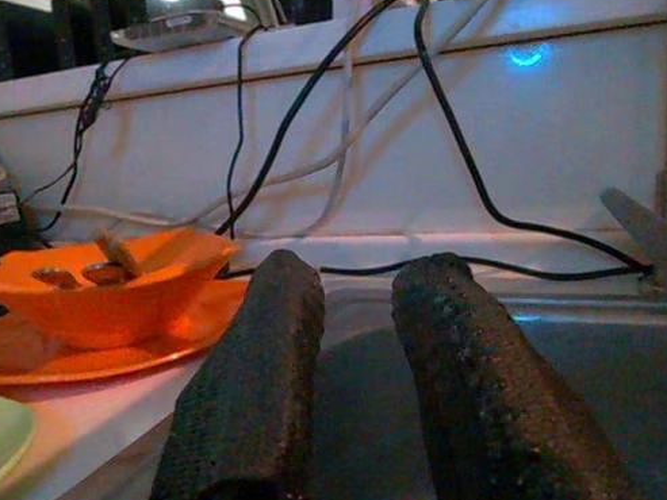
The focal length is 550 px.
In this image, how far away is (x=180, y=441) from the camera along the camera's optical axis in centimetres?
6.2

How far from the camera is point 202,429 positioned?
61 mm

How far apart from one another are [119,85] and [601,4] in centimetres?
45.9

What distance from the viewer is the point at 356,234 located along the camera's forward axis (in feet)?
1.71

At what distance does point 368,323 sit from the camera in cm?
39.5

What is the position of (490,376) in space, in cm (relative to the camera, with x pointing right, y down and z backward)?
(1.9, 1.5, -6.6)

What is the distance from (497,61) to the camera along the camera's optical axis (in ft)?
1.45

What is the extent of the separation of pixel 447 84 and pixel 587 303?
0.683 ft

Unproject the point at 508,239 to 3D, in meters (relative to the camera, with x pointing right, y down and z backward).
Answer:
(0.147, -0.009, -0.460)

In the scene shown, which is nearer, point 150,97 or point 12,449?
point 12,449

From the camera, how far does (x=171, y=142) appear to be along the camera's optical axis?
0.57 metres

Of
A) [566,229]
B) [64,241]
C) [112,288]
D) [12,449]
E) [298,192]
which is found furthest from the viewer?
[64,241]

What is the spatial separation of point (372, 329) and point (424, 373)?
0.31m

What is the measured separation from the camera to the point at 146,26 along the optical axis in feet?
1.62

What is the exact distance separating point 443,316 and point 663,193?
0.37 meters

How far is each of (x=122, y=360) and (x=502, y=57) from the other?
36.7cm

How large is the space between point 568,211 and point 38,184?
601 mm

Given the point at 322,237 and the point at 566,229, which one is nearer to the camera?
the point at 566,229

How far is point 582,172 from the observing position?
43.6 cm

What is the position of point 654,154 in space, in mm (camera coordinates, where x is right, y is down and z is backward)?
(245, -73, -415)

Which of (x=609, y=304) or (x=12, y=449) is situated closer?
(x=12, y=449)

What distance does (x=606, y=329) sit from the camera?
1.216 ft

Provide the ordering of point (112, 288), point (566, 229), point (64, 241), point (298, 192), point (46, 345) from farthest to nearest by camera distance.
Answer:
point (64, 241), point (298, 192), point (566, 229), point (46, 345), point (112, 288)
